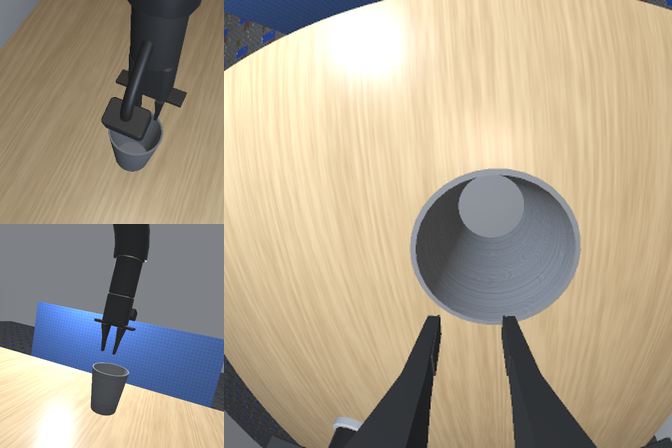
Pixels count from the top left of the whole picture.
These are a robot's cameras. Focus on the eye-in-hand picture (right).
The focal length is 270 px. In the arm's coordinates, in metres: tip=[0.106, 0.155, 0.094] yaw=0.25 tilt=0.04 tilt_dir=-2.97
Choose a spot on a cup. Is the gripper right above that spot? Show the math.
Cup: pixel (496, 245)
Going straight down, the gripper lands at: (478, 219)
Offset right in the picture ~ 0.016 m
Offset up in the picture ~ -0.019 m
Picture right, in the arm's axes = (cos(yaw), sin(yaw)) = (cos(0.25), sin(0.25)) = (0.969, 0.247)
Picture up, in the arm's axes = (-sin(yaw), cos(yaw)) = (-0.247, 0.969)
Move = offset right * picture right + offset up * picture up = 0.016 * (0.969, 0.247) + (-0.019) * (-0.247, 0.969) = (0.020, -0.014) m
Goal = tip + move = (0.106, 0.155) + (0.020, -0.014) = (0.126, 0.141) m
Length of the move = sqrt(0.020**2 + (-0.014)**2) = 0.024 m
Lined up (within 0.02 m)? 0.024 >= 0.02, so no
